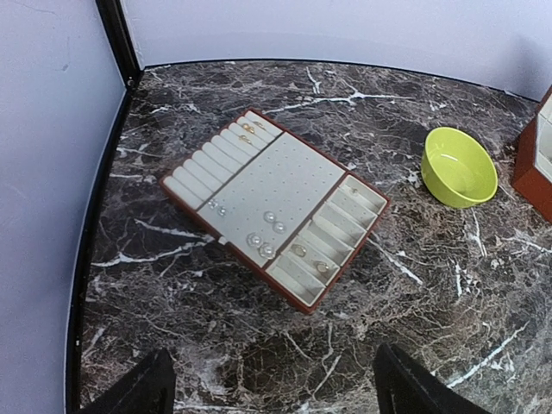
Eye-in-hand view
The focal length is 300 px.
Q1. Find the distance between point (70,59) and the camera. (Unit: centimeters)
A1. 29.8cm

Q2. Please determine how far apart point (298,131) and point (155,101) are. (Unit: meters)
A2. 0.222m

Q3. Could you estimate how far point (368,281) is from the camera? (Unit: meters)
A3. 0.292m

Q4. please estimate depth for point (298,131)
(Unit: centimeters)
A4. 38.5cm

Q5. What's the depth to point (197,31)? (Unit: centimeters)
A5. 43.3cm

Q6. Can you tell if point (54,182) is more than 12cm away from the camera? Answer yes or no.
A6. Yes

